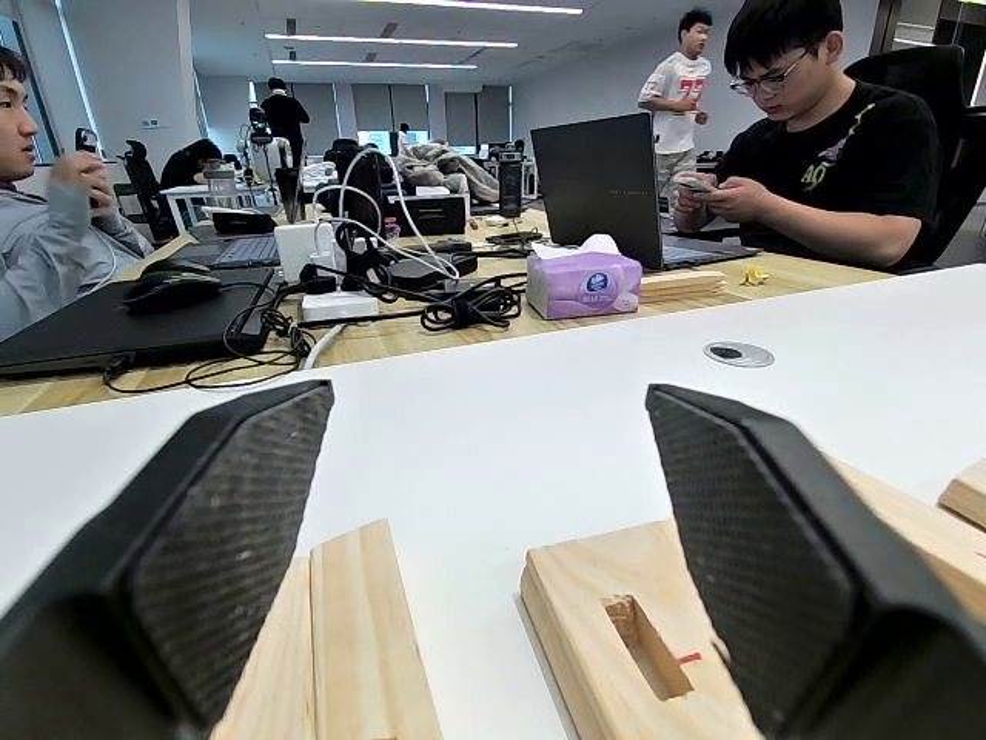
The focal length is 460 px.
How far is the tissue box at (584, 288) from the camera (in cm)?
57.0
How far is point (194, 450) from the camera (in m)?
0.061
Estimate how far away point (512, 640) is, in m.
0.186
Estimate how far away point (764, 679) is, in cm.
6.1
